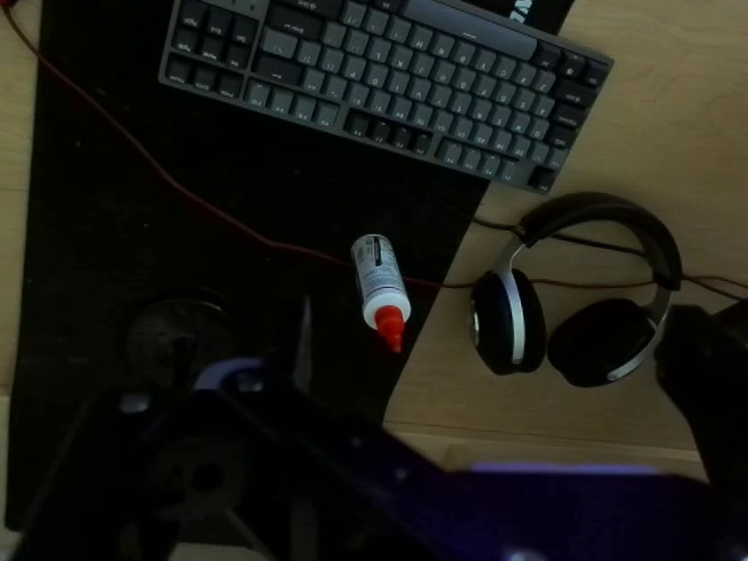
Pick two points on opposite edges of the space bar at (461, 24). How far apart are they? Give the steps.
Physical span ≈ 11.2 cm
Endpoints: (406, 4), (533, 50)
Span in the image = sqrt((533 - 406)^2 + (50 - 4)^2) = 135 px
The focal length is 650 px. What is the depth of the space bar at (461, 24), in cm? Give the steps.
Distance from the camera = focal length * physical span / span in the image = 650 * 11.2 / 135 = 53.9 cm
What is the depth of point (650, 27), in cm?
55.9
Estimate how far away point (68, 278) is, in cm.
62.0
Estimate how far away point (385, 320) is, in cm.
56.6
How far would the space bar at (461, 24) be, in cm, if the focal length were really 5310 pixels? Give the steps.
Distance from the camera = focal length * physical span / span in the image = 5310 * 11.2 / 135 = 440.5 cm
